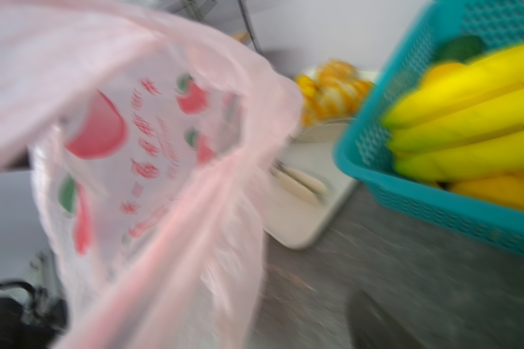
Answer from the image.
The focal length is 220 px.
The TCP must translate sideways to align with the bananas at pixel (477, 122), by 21.3 cm to the right.
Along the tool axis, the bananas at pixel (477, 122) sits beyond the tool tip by 13.9 cm.
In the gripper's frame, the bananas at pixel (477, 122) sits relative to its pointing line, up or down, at 3.6 cm up.
